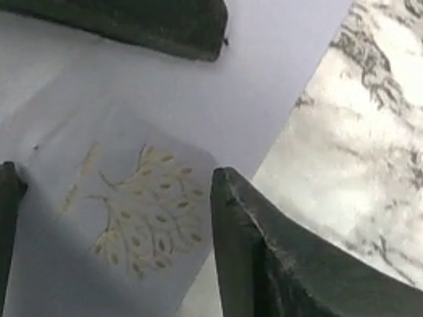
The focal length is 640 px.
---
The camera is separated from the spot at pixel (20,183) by 5.9 inches.
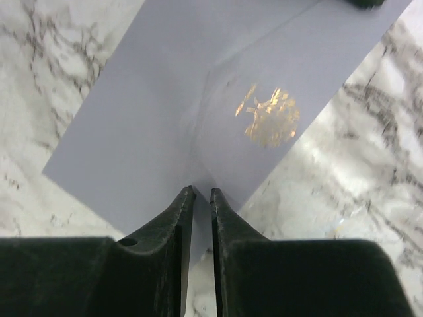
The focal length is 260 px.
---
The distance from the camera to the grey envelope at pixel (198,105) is 5.7 inches.
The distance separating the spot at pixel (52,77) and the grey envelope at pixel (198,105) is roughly 3.5 inches.
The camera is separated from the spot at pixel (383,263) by 1.3 inches.
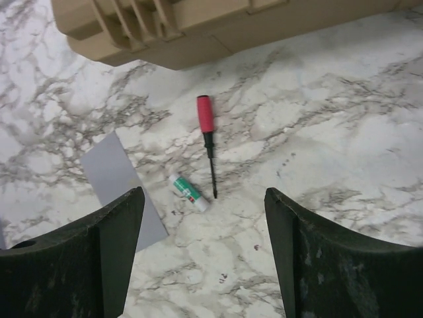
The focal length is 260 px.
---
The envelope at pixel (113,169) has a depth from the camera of 19.6 inches.
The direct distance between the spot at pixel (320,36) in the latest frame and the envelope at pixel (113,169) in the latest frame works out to 16.3 inches.
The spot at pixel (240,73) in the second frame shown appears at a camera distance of 5.5 inches.
